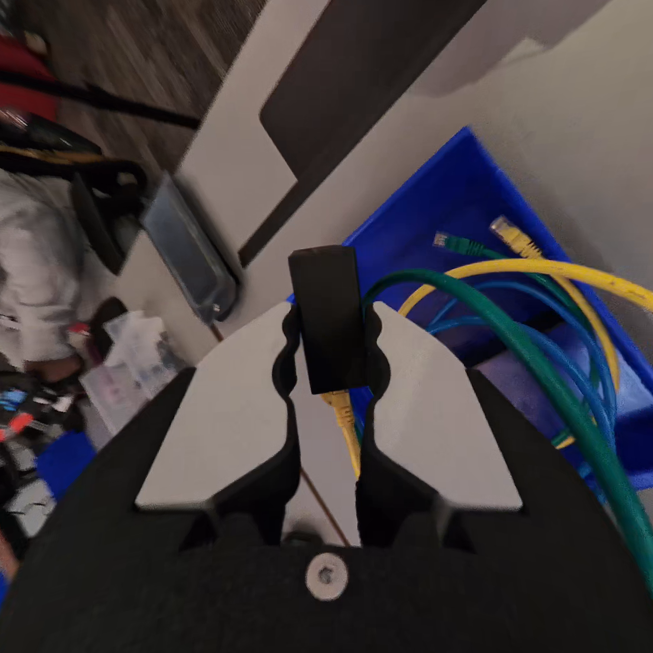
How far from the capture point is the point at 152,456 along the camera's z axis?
2.76 inches

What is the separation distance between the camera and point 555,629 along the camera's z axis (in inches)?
1.68

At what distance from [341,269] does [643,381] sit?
0.903 ft

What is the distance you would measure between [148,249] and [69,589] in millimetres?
673

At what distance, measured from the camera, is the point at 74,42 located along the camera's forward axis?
5.395 ft

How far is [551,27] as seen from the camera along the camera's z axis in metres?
0.26

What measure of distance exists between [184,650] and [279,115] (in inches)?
18.28

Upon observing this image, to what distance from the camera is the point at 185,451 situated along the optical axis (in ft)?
0.23

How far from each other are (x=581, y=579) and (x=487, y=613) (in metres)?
0.02

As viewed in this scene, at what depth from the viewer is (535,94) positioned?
0.28 m

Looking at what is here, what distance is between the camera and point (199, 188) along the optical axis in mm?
509

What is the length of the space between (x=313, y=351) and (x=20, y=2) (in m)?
2.76

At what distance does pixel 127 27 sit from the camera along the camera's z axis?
1443 mm

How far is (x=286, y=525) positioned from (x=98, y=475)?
0.67 m

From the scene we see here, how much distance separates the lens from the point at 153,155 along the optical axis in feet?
5.15

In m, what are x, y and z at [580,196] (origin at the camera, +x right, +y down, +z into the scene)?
(0.204, -0.104, 0.279)

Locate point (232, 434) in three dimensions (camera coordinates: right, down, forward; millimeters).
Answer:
(-20, 23, 75)

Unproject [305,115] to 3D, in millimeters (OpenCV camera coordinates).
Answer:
(-23, -232, 390)
